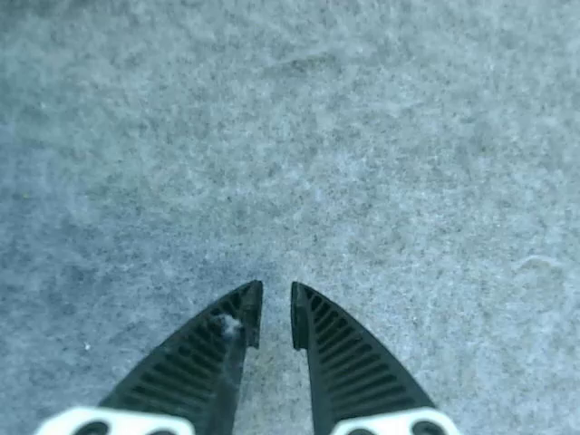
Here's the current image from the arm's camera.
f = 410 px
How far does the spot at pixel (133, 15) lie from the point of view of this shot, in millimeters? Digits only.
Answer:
160
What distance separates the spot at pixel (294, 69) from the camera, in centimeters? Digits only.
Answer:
17.1
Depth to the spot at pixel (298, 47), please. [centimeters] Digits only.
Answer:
17.3
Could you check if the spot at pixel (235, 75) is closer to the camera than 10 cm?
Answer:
no
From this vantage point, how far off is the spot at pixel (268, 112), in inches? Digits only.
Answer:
6.5
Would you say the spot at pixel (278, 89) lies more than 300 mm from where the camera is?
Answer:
no
